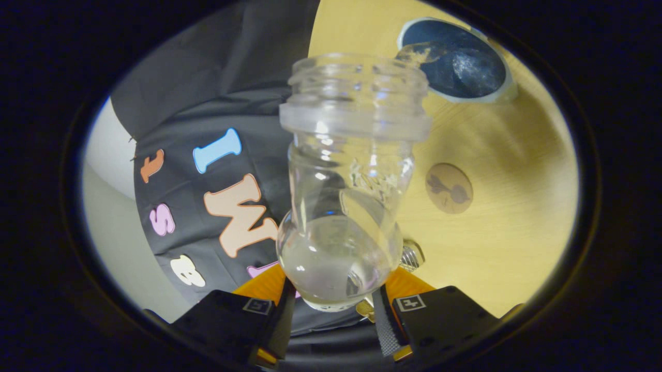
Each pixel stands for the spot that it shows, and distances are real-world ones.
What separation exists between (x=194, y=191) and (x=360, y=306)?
922 mm

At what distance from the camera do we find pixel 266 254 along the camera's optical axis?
0.668 meters

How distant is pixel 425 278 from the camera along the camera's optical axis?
35.5 centimetres

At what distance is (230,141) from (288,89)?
1.500 feet

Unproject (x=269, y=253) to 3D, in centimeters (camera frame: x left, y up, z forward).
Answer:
(29.4, -31.4, 67.1)

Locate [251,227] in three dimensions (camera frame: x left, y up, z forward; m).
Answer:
(0.373, -0.175, 0.673)

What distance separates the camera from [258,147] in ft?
2.358

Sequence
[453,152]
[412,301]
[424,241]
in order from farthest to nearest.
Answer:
[424,241] → [453,152] → [412,301]

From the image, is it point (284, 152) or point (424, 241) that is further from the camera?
point (284, 152)

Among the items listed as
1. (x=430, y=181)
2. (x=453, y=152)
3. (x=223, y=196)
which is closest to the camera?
(x=453, y=152)

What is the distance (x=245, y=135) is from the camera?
2.334ft

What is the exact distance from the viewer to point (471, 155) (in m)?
0.151

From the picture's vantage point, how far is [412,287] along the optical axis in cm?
7.9

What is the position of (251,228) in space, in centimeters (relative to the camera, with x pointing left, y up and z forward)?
(37.3, -18.0, 67.3)

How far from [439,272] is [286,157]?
2.455 feet

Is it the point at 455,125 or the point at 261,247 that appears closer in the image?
the point at 455,125

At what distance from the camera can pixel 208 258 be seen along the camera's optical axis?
24.01 inches

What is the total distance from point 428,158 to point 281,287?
25.8 centimetres

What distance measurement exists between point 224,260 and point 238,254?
0.312 feet

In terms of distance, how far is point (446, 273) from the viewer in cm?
27.3

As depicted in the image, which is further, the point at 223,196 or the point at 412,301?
the point at 223,196

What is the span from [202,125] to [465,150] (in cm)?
111.2

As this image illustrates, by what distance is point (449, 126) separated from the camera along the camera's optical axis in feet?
0.523
